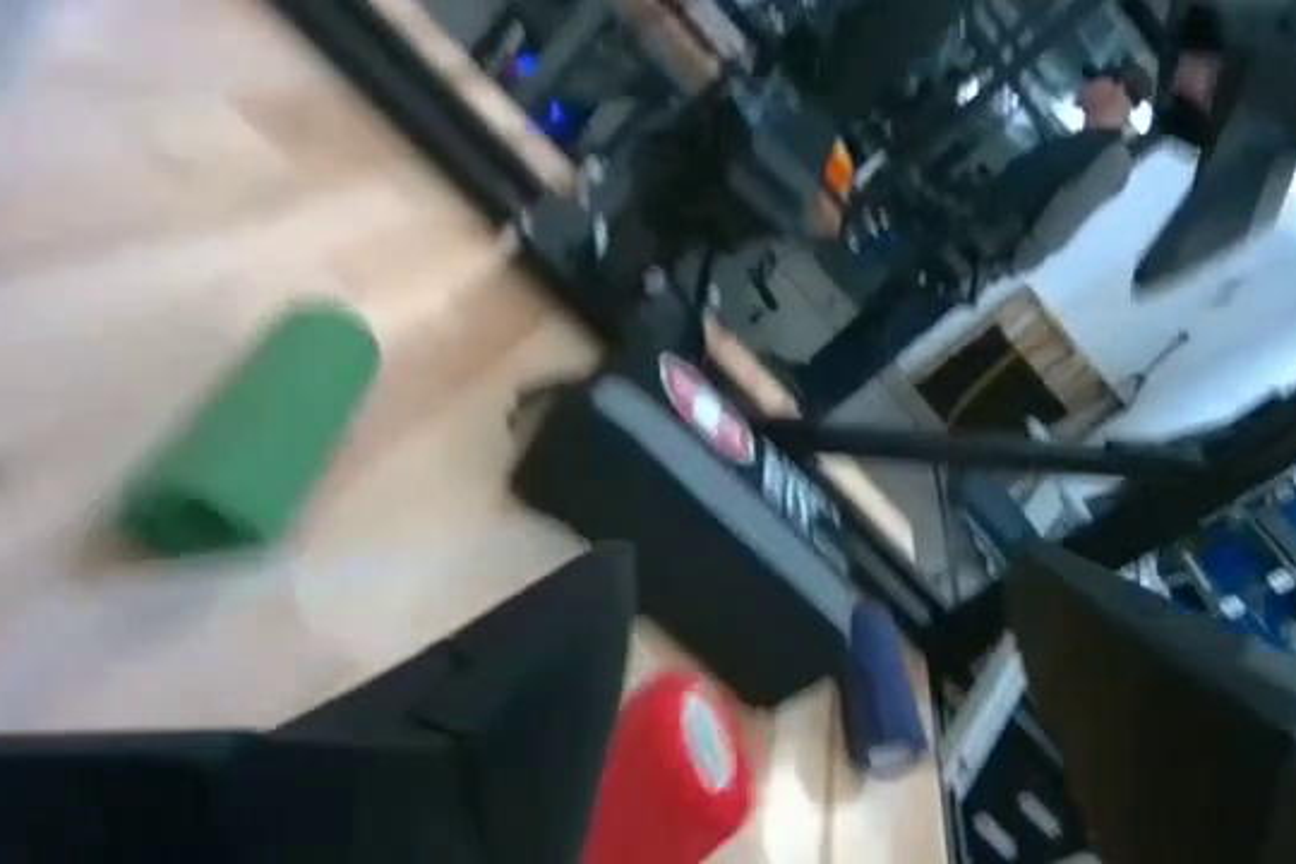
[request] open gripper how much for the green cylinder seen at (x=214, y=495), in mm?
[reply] ~41 mm.
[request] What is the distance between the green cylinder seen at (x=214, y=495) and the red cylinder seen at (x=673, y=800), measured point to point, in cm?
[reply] ~14.5 cm.
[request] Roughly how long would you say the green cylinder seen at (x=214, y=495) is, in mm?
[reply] ~102 mm.
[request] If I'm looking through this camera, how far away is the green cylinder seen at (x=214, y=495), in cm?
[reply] ~20.5 cm.
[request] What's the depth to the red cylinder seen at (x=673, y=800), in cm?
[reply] ~19.4 cm.
